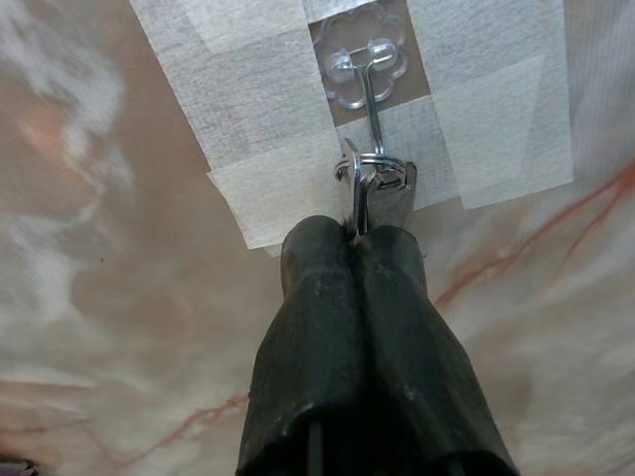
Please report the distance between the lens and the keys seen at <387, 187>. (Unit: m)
The keys seen at <387, 187> sits about 0.108 m away.
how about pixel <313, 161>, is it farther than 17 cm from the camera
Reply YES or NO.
NO
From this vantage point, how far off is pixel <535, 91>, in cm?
I'd say 10.3 cm.
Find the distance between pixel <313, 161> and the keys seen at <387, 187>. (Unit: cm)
My estimate is 2.0 cm.
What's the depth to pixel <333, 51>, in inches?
Around 3.6 in.
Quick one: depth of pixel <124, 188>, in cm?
Approximately 10.6 cm.
